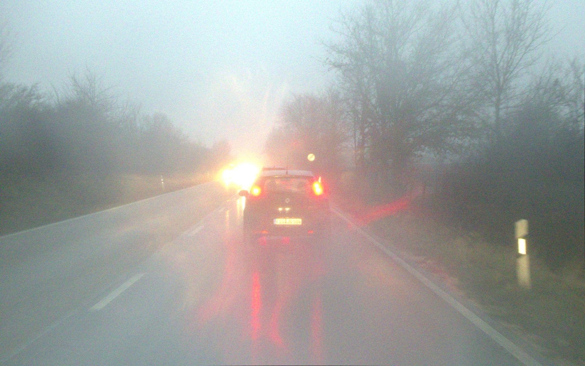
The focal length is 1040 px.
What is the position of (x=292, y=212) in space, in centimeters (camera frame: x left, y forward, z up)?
(-3, 1861, -58)

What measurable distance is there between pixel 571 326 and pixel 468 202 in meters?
21.0

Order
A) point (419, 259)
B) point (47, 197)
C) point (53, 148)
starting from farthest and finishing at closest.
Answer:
1. point (53, 148)
2. point (47, 197)
3. point (419, 259)

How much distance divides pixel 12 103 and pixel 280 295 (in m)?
29.3

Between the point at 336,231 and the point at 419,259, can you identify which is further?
the point at 336,231

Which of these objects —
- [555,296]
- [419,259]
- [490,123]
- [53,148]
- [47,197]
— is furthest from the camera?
[53,148]

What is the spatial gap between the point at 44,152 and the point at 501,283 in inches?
1458

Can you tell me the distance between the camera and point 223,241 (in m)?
18.3

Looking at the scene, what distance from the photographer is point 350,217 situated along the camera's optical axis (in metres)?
18.6

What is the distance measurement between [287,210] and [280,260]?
887 mm

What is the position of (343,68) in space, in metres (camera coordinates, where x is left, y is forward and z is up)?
(-2.47, 48.69, 5.13)

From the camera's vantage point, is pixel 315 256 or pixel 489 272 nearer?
pixel 489 272

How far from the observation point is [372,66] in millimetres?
48538

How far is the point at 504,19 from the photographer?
33762 millimetres

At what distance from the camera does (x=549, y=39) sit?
3317 cm

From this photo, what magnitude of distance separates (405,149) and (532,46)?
47.8 feet

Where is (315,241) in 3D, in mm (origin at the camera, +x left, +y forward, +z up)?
(-439, 18617, -1095)

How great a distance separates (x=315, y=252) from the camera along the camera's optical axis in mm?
18628

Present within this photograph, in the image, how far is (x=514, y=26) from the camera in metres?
33.4

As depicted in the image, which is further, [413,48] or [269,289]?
[413,48]

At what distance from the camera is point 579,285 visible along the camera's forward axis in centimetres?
1411

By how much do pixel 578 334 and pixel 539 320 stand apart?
0.74 metres

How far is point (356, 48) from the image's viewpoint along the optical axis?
4876cm
